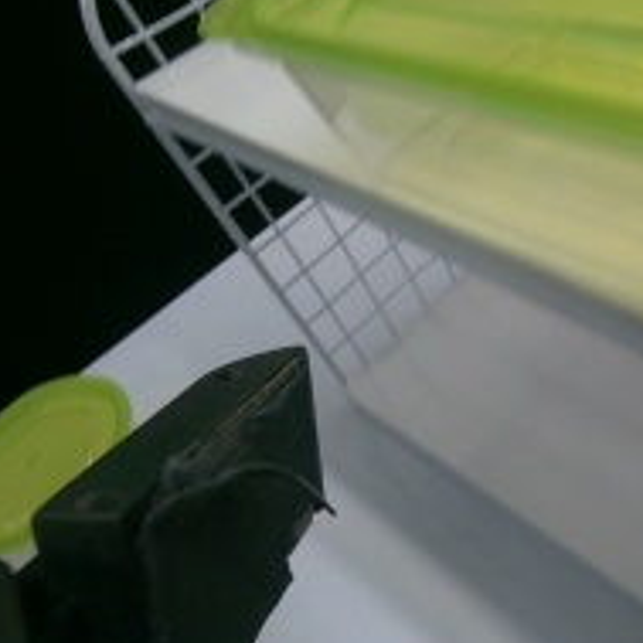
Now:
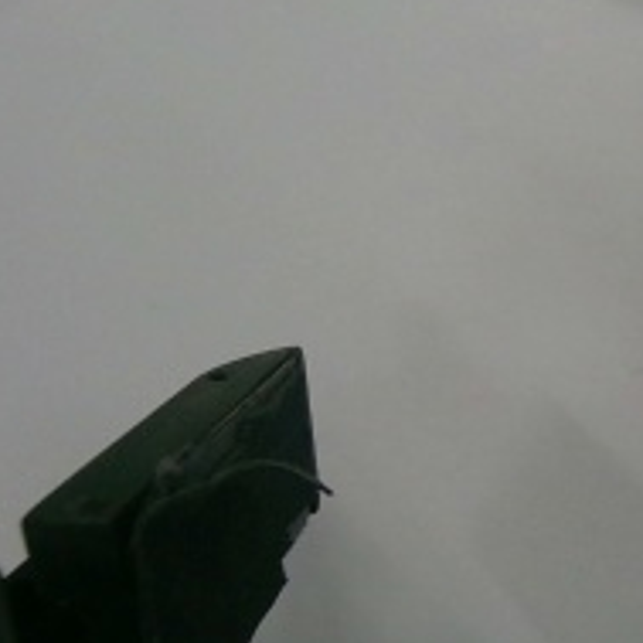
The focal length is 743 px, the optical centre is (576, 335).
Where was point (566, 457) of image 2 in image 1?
out of view
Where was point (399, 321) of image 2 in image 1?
out of view
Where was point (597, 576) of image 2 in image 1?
out of view
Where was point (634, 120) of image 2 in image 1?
out of view
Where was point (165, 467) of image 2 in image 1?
on the gripper
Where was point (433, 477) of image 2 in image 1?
out of view
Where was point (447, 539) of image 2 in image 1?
out of view
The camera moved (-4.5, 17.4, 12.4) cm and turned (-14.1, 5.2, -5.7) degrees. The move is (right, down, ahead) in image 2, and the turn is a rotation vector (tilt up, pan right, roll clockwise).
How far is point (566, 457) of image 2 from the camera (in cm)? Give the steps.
Match in image 1: out of view, so can't triangulate
Depth by eye: about 12.9 cm
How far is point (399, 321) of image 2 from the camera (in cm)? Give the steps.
Match in image 1: out of view, so can't triangulate
Depth by eye: about 14.5 cm
